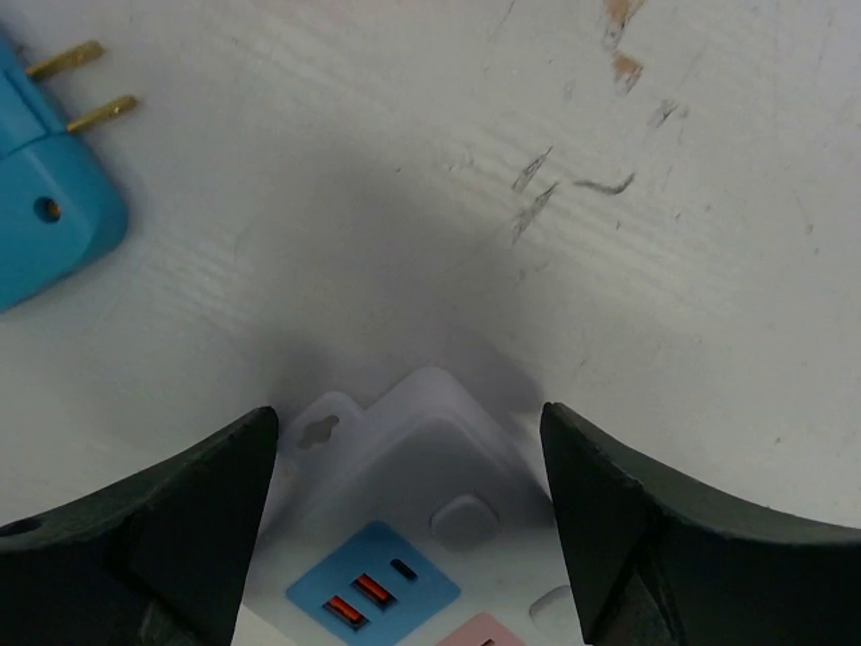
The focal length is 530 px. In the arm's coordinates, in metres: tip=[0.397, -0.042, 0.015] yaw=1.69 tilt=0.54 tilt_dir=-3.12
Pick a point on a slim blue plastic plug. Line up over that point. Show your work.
Slim blue plastic plug: at (63, 214)
Going straight down, the gripper lands at: (410, 414)
Error right in the picture ≈ -0.077 m
Error up in the picture ≈ 0.057 m
Picture right, in the arm's axes = (cos(yaw), sin(yaw)) = (cos(1.69), sin(1.69)) = (-0.119, 0.993)
Picture up, in the arm's axes = (-sin(yaw), cos(yaw)) = (-0.993, -0.119)
Move = error right × picture right + error up × picture up = -0.077 × (-0.119, 0.993) + 0.057 × (-0.993, -0.119) = (-0.047, -0.083) m
Goal = tip + move = (0.397, -0.042) + (-0.047, -0.083) = (0.350, -0.125) m
Distance to move = √((-0.047)² + (-0.083)²) = 0.095 m
Lined up to begin with (within 0.02 m)? 0.095 ≥ 0.02, so no
